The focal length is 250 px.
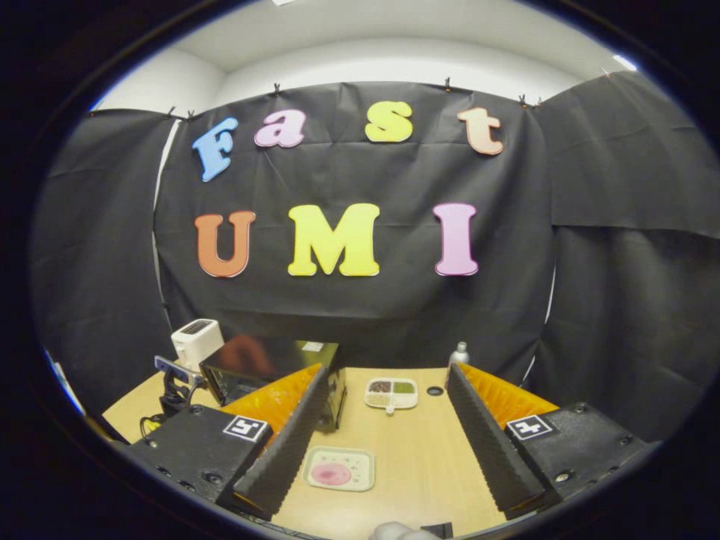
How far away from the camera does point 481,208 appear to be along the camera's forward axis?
0.814 meters

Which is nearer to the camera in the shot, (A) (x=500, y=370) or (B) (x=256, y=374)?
(B) (x=256, y=374)

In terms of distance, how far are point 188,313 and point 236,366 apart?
0.791 m

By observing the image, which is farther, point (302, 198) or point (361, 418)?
point (302, 198)

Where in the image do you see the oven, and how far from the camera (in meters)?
[262, 375], 0.486 meters

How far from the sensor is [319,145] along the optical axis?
2.908ft

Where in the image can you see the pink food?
[331,473]

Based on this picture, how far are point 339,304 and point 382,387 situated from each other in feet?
1.311

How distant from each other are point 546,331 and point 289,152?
1.402 metres

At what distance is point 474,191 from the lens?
32.30 inches

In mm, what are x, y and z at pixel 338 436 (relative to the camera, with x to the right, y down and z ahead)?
(-70, 485, 478)

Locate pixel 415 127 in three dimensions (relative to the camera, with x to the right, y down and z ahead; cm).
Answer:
(21.8, -70.0, 84.5)

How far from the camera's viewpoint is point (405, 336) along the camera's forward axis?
2.988 feet

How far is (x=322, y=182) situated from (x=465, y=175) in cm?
58.0

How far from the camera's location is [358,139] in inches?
34.54

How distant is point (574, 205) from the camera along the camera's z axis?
1.978ft

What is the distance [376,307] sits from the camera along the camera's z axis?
0.917m

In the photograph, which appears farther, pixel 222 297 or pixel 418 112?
pixel 222 297

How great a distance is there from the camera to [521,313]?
2.677 feet
